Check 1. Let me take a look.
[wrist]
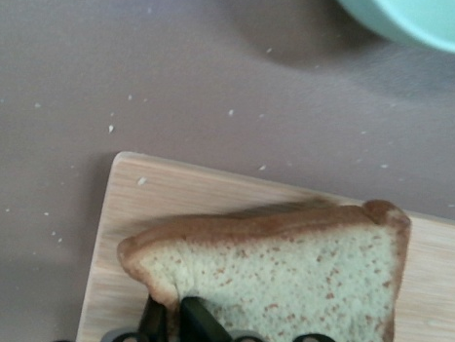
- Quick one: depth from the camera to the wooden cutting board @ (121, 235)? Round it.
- around 16 centimeters
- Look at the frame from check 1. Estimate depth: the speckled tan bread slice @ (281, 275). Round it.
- around 15 centimeters
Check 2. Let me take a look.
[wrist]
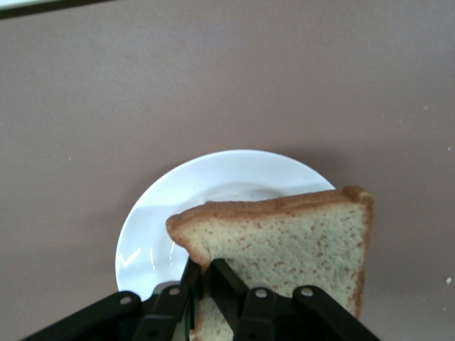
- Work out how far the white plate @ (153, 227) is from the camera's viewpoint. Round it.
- around 25 centimeters
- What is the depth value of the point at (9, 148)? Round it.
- around 25 centimeters
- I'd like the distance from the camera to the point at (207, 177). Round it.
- around 24 centimeters
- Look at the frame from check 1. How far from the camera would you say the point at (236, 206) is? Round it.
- around 17 centimeters
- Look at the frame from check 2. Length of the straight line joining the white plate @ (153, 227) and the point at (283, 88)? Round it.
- around 17 centimeters
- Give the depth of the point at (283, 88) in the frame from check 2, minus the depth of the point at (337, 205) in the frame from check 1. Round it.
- 6 centimeters
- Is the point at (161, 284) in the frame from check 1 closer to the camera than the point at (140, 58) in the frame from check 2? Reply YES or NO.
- YES
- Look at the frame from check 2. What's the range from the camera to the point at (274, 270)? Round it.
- around 15 centimeters
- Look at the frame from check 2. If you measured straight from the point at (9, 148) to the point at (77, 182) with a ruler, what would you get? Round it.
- around 7 centimeters
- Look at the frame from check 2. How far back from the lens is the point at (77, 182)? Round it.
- around 26 centimeters
